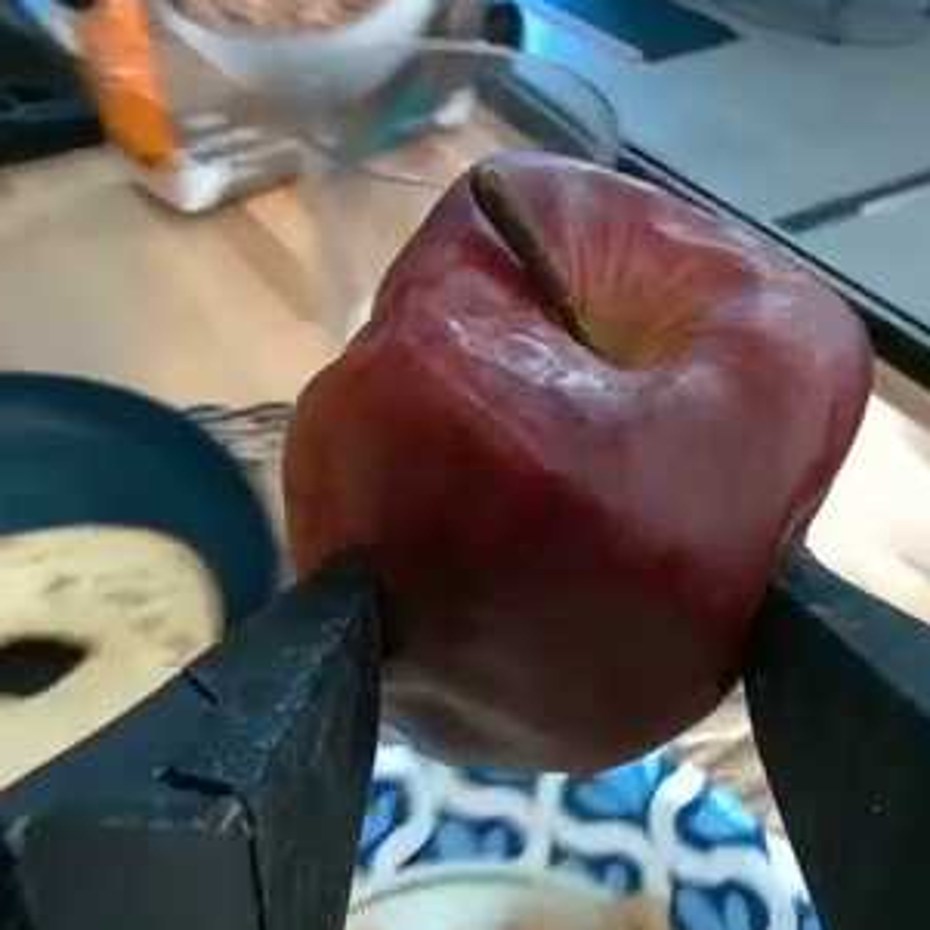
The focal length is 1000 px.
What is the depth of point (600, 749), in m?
0.104
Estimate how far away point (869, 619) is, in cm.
8.4
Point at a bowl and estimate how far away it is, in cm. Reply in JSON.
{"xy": [557, 817], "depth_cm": 23.7}
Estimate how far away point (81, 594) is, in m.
0.284
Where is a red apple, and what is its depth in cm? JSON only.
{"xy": [573, 465], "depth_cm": 9.0}
